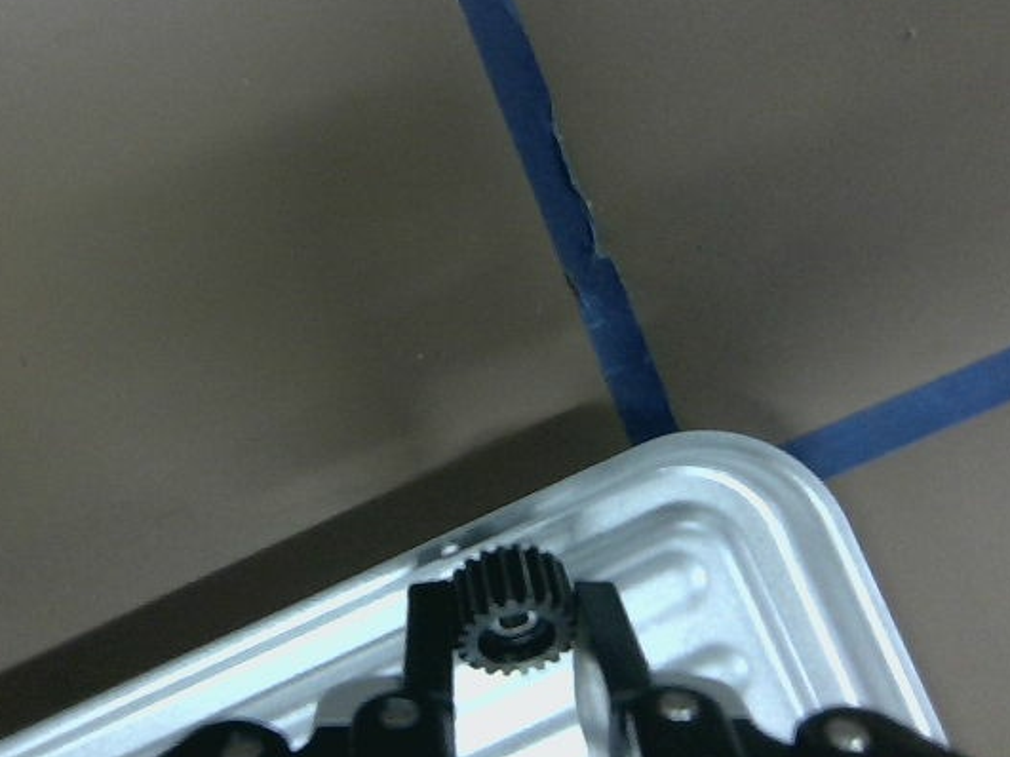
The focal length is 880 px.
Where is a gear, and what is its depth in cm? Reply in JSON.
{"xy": [512, 592], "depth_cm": 15.0}
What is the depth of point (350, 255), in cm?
18.2
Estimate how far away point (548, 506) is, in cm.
16.9
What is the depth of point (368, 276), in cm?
18.2
